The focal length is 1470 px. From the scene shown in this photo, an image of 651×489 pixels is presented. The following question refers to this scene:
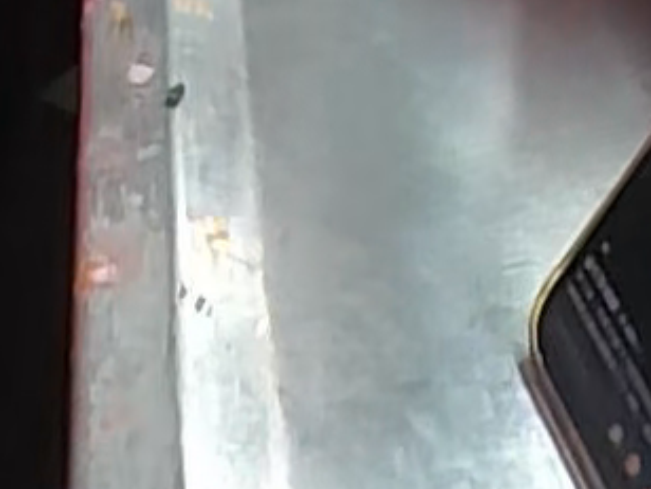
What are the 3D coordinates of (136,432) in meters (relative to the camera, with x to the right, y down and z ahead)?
(-0.040, 0.040, 0.327)

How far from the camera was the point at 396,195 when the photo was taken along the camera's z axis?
0.382 m

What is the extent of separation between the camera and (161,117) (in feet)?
1.310

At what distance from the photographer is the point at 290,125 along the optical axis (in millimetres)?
408

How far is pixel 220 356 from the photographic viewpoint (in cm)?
34.7

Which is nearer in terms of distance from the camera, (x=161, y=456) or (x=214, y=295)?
(x=161, y=456)

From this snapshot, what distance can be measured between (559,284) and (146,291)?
99 mm

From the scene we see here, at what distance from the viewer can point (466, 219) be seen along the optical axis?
372 millimetres

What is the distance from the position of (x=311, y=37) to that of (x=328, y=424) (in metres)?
0.144

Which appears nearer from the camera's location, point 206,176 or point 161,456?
point 161,456

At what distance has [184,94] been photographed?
1.334 ft

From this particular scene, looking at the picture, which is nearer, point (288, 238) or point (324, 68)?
point (288, 238)

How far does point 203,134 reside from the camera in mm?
402

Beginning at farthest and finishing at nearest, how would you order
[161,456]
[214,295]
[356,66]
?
[356,66] > [214,295] > [161,456]

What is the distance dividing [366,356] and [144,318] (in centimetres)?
5.3

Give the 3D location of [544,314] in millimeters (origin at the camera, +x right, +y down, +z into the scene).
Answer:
(50, 16, 332)

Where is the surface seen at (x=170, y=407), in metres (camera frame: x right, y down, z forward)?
(-0.034, 0.036, 0.333)

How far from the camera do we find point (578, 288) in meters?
0.325

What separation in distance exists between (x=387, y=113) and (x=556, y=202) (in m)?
0.057

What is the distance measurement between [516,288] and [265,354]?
0.062 m

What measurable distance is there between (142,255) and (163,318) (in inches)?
0.90

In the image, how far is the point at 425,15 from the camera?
441 mm

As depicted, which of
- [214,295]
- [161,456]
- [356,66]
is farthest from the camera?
[356,66]
